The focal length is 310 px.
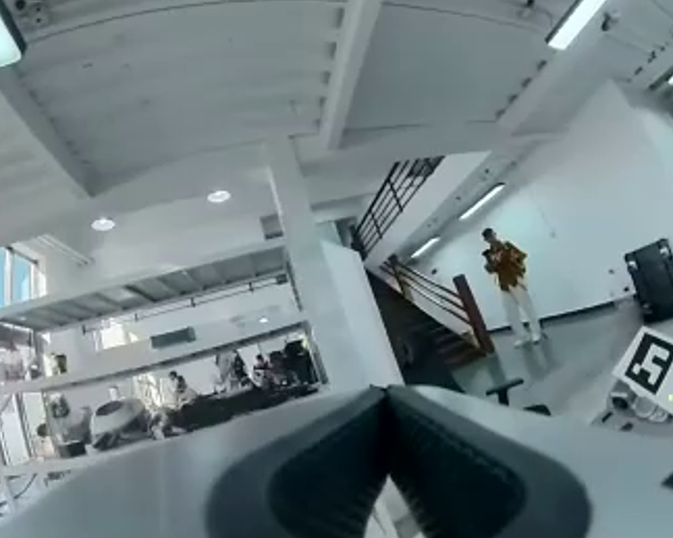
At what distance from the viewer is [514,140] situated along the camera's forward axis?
337.7 centimetres

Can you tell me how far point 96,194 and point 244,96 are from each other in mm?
1445

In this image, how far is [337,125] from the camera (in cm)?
247.7

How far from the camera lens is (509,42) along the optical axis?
203.2 cm

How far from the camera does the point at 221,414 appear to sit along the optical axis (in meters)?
1.635

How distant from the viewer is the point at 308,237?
2432mm

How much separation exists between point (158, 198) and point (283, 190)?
42.09 inches

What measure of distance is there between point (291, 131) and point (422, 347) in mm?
2083

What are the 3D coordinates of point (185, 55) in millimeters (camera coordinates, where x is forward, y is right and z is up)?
(1579, -951, 1248)

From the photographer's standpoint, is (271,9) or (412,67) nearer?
(271,9)

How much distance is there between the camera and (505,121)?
321.6 centimetres

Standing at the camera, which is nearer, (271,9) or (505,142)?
(271,9)

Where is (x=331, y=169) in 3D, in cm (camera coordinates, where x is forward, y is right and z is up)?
(300.4, -6.6, 98.4)

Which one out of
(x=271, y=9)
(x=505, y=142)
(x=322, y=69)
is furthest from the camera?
(x=505, y=142)

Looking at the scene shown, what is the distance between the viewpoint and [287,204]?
2.500 metres

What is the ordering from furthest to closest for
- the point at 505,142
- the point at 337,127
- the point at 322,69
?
the point at 505,142 → the point at 337,127 → the point at 322,69

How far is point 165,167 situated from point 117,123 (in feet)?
1.963

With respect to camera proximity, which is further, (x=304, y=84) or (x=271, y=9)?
(x=304, y=84)

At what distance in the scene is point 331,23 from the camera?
5.364ft

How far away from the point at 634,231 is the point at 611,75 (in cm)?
216.3

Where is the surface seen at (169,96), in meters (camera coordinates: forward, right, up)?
(1.843, -1.162, 1.121)

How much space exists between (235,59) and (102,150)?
4.165 ft

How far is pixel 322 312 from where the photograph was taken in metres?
2.269
